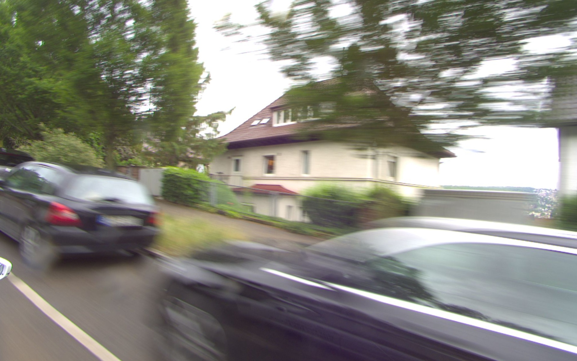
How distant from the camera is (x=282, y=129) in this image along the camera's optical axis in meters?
17.5

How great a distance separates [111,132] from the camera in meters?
8.70

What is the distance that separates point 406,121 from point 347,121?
146 centimetres

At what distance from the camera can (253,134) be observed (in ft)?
63.2

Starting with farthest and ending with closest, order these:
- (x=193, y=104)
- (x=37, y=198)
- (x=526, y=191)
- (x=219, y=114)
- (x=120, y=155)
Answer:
(x=120, y=155) > (x=219, y=114) > (x=193, y=104) > (x=526, y=191) > (x=37, y=198)

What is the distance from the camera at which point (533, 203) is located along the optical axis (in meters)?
5.46

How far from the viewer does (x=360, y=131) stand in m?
5.13

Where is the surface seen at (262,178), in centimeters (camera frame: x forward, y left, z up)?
(1786, 162, 58)

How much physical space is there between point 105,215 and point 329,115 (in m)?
3.62

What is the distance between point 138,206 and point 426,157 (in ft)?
15.4

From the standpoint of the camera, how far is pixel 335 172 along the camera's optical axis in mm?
14227

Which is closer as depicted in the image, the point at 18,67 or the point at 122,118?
the point at 122,118

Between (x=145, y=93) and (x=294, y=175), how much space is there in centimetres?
950

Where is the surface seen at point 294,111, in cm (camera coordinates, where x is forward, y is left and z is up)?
(460, -7, 115)

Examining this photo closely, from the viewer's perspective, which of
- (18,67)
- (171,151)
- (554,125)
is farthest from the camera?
(171,151)

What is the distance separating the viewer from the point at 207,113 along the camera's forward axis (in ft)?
58.4

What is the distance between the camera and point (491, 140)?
12.0 ft

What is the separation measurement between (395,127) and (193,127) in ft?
46.6

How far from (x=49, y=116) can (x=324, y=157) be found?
12132 mm

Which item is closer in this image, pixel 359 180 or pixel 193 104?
pixel 193 104

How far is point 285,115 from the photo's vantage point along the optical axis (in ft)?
17.6

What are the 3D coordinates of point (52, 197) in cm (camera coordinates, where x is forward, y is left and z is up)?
(413, 331, -12)

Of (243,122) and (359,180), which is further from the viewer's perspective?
(243,122)
